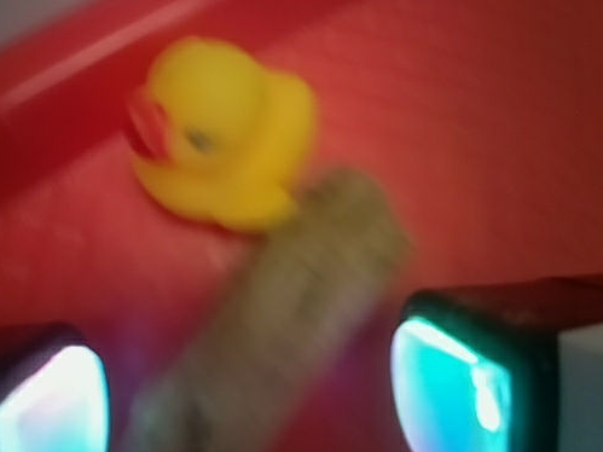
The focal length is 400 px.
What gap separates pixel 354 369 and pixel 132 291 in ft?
0.158

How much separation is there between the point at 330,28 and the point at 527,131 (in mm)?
56

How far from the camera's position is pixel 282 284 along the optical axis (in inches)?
2.80

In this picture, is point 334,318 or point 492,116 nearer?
point 334,318

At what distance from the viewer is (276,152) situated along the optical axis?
73mm

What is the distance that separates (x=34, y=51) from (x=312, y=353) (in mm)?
77

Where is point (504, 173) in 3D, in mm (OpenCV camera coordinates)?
(49, -13, 100)

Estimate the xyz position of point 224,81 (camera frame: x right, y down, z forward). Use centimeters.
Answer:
(-1.3, -2.4, 6.5)

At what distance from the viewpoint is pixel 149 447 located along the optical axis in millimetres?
63

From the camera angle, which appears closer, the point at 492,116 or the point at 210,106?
the point at 210,106

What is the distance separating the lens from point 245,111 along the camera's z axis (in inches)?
2.65

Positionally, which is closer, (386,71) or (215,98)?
(215,98)

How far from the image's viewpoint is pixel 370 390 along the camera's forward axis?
3.34 inches

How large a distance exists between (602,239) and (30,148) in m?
0.135

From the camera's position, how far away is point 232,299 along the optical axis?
70mm

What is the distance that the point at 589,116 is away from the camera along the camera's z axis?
4.31 inches

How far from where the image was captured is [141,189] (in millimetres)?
79

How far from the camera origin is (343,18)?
96 mm

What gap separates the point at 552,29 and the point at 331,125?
0.075m

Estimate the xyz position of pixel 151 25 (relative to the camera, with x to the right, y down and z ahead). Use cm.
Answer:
(-2.9, -3.9, 7.3)

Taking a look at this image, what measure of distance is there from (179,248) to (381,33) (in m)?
0.071
